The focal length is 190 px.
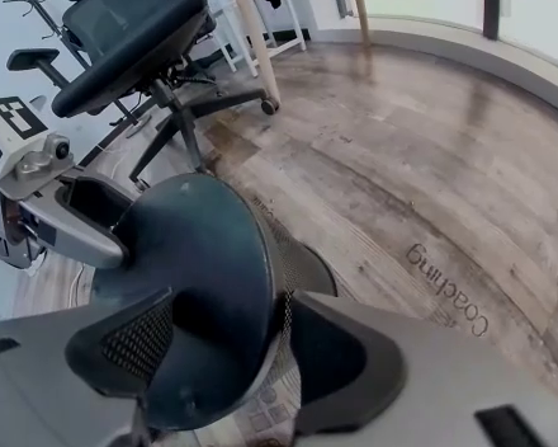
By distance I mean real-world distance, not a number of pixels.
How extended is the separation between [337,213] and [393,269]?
0.509 ft

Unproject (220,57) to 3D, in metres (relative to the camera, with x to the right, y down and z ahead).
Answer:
(-0.459, -1.492, 1.310)

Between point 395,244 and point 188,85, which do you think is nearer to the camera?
point 395,244

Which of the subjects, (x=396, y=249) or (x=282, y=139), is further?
(x=282, y=139)

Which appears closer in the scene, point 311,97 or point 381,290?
point 381,290

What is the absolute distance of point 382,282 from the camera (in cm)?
33.6

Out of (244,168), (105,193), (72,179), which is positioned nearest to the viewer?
(72,179)

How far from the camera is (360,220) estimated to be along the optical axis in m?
0.399

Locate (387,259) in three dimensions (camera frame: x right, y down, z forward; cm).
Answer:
(20.1, 6.8, 35.0)

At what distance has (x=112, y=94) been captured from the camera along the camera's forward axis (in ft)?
1.049

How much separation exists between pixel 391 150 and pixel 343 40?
0.974 m

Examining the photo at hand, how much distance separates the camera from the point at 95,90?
9.98 inches

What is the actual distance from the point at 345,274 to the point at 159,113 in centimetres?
169.1

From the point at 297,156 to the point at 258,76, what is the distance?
2.627 ft

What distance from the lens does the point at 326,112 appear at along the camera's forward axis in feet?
1.940

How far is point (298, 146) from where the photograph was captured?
1.811 feet

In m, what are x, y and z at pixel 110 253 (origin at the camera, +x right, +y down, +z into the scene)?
(-0.119, 0.025, 0.106)

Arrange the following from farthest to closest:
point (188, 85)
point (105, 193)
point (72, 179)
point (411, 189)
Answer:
point (188, 85)
point (411, 189)
point (105, 193)
point (72, 179)

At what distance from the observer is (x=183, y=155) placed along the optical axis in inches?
29.07

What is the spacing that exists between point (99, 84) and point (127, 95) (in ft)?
0.834

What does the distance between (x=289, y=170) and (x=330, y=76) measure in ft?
1.806

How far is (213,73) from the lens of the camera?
49.70 inches

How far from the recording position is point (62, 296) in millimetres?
517
